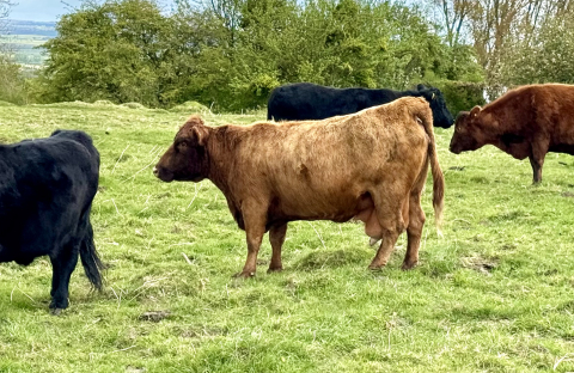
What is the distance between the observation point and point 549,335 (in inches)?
289

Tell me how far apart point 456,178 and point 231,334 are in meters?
9.66

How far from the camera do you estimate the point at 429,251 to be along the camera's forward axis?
10.2 m

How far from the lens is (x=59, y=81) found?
1764 inches

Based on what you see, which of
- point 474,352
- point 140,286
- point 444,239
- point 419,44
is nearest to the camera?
point 474,352

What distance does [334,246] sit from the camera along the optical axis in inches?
439

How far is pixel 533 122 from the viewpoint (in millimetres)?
15540

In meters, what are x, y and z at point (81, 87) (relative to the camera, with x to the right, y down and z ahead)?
(-10.97, -5.28, 44.58)

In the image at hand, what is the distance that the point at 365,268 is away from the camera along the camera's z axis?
375 inches

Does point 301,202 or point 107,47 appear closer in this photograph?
point 301,202

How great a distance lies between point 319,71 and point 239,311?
30762 mm

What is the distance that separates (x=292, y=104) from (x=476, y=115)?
5.72m

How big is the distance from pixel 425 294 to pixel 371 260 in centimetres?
169

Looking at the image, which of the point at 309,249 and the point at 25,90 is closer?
the point at 309,249

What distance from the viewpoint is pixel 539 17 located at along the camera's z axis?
51.6 meters

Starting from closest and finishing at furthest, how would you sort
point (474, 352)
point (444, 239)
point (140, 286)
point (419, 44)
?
1. point (474, 352)
2. point (140, 286)
3. point (444, 239)
4. point (419, 44)

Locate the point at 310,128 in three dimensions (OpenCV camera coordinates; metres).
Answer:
(0.26, -0.67, 9.82)

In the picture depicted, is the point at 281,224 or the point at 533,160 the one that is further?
the point at 533,160

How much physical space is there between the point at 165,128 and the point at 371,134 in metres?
12.4

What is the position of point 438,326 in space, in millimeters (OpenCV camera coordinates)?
(1312, 1225, 7524)

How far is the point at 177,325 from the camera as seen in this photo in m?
7.70

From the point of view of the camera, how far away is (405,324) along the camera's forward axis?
758cm

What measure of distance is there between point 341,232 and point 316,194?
2785 mm
